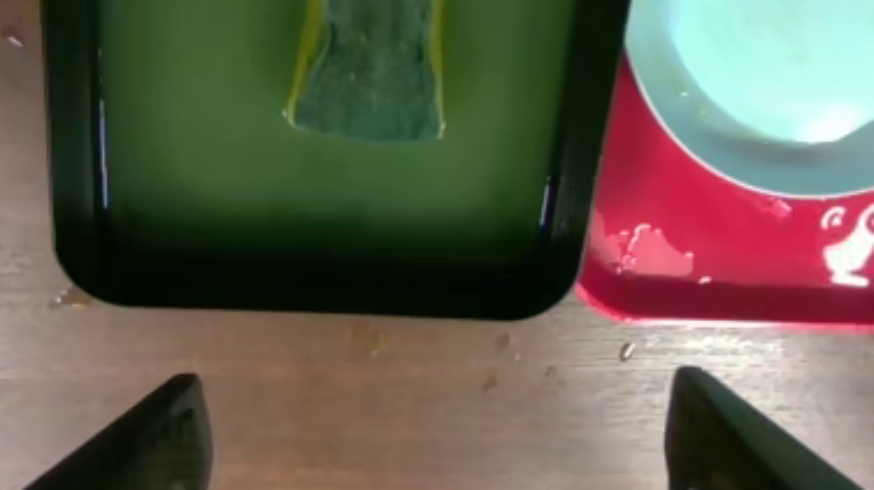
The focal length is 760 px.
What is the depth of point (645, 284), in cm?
33.2
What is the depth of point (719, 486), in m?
0.078
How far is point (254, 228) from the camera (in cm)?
29.9
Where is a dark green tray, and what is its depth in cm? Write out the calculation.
Position in the image: (59, 75)
Endpoints: (43, 23), (624, 23)
Apparent span = 624 - 43 = 581 px
True span ~ 19.5 cm
Distance from the camera = focal length * true span / apparent span = 760 * 19.5 / 581 = 25.5 cm
